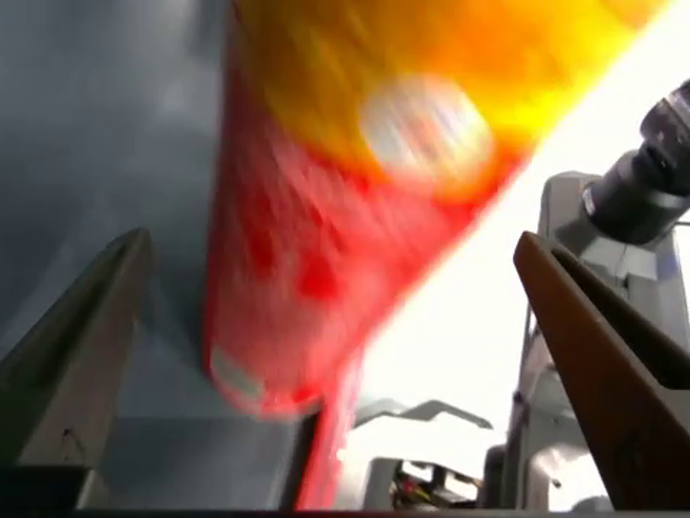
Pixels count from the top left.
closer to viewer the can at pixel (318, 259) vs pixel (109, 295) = pixel (109, 295)
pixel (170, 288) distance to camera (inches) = 8.4
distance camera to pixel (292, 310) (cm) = 13.0
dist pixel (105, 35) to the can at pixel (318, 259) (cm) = 27.5
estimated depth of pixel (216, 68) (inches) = 11.7
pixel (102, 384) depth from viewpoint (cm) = 8.8
